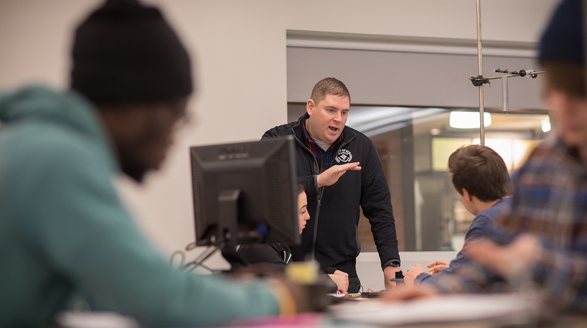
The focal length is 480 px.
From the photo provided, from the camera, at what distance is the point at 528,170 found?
40.0 inches

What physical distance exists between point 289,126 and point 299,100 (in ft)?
1.57

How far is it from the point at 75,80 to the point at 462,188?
4.50ft

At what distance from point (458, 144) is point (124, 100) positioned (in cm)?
320

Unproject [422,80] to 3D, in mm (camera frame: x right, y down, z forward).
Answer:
(934, -606, 3479)

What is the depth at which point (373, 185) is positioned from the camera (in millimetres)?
2822

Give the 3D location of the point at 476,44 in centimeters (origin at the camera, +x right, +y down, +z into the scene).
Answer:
(137, -89, 358)

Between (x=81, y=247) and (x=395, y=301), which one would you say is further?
(x=395, y=301)

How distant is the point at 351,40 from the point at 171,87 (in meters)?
2.71

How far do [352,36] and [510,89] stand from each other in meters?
1.30

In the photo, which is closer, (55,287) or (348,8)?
(55,287)

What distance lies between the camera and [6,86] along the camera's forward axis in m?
2.96

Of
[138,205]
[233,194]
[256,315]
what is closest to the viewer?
[256,315]

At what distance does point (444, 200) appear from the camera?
356cm

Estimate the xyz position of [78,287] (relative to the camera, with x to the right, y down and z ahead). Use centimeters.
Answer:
(-33, 19, 74)

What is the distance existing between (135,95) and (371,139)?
279 cm

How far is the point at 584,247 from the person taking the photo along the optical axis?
2.80 feet

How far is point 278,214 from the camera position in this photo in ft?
4.67

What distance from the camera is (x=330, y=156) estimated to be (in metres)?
2.84

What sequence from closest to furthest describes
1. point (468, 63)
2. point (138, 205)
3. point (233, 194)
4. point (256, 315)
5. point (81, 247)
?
point (81, 247) → point (256, 315) → point (233, 194) → point (138, 205) → point (468, 63)

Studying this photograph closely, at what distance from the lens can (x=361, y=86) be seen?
11.1 ft

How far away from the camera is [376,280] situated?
327 cm

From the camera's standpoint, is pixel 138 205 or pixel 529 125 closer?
pixel 138 205
